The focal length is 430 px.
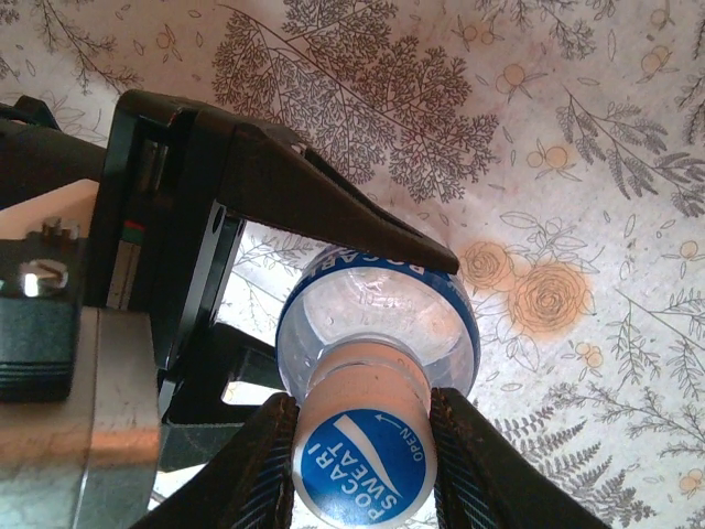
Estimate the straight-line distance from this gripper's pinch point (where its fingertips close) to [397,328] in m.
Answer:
0.03

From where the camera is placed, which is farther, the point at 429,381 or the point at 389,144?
the point at 389,144

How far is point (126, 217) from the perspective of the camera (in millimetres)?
101

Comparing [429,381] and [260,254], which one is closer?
[429,381]

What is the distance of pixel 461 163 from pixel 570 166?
57mm

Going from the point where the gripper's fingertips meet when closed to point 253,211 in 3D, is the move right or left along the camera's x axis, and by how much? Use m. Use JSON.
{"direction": "left", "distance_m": 0.027}

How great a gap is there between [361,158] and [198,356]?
5.21 inches

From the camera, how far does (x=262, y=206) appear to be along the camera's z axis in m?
0.11

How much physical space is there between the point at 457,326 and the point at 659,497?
0.826 feet

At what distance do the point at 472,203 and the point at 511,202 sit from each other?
0.02m

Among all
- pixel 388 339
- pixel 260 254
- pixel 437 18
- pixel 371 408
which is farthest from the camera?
pixel 260 254

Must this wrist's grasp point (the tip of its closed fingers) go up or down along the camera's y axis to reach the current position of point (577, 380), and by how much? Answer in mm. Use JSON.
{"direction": "down", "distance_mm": 34}

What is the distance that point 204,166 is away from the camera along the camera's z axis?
0.326 feet

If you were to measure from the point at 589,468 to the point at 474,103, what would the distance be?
23.1cm

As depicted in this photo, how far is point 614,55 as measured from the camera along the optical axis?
0.21m

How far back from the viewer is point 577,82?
0.21 meters

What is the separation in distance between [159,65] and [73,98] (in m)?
0.05

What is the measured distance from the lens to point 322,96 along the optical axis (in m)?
0.22

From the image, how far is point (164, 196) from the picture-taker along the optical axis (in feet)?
0.34

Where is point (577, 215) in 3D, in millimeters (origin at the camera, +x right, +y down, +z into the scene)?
(120, -29, 229)

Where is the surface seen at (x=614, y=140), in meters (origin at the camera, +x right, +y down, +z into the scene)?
(0.134, -0.066, 0.218)

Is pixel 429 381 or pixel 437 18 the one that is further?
pixel 437 18

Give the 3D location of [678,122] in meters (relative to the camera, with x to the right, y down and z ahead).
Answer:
(0.164, -0.074, 0.214)

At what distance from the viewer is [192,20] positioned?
22.0 centimetres

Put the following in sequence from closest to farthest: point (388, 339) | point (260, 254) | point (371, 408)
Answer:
1. point (371, 408)
2. point (388, 339)
3. point (260, 254)

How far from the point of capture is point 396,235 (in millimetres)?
123

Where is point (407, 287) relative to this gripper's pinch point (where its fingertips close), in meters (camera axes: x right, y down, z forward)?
(0.013, -0.027, 0.023)
